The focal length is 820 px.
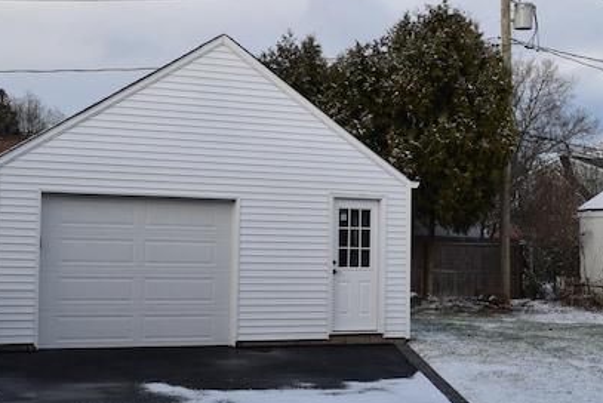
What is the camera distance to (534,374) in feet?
34.1

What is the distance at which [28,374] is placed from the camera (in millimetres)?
9826

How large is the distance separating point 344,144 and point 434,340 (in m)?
3.59

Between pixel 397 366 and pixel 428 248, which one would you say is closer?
pixel 397 366

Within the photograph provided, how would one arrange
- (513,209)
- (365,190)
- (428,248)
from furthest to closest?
(513,209)
(428,248)
(365,190)

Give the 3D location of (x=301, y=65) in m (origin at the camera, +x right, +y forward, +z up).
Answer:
(0.00, 23.86, 3.96)

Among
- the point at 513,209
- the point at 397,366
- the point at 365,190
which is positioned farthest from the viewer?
the point at 513,209

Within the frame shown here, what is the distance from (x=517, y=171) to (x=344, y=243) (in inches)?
743

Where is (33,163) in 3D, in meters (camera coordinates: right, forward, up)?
(-3.80, 11.56, 0.54)

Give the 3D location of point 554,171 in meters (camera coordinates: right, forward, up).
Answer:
(9.59, 30.93, 1.15)

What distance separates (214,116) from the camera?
12500mm

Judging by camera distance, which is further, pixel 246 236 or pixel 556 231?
pixel 556 231

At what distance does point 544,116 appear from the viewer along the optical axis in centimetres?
3575

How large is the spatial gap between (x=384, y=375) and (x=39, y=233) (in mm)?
5203

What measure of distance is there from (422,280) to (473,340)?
708cm

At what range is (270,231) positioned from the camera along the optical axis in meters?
12.7

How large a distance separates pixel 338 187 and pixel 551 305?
9690 millimetres

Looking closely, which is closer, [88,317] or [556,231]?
[88,317]

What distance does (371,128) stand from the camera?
19.8 meters

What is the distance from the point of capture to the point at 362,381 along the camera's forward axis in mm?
9906

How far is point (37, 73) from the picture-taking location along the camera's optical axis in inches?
1129

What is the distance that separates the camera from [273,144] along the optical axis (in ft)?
41.9

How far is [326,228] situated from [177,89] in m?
3.19
